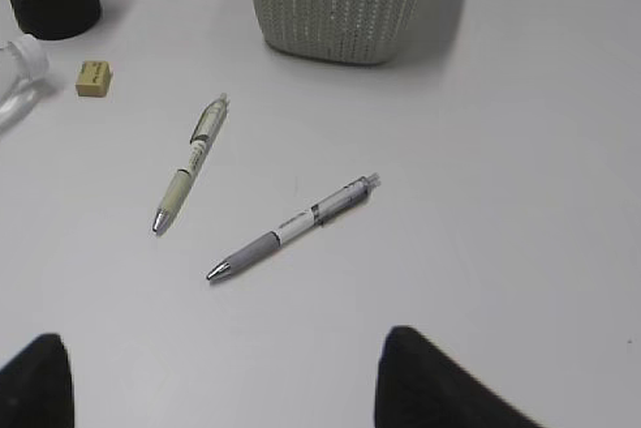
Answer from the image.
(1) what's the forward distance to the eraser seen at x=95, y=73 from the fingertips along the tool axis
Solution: 42.9cm
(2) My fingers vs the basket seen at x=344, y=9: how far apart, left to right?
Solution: 9.6cm right
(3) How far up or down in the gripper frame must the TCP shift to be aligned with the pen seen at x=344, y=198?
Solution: 7.6cm down
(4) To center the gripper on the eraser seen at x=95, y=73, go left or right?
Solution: Left
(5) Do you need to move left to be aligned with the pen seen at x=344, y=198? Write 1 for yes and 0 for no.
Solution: 0
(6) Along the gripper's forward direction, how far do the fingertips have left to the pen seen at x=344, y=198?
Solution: 30.2cm
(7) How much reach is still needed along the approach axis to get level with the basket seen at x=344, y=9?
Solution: 40.6cm
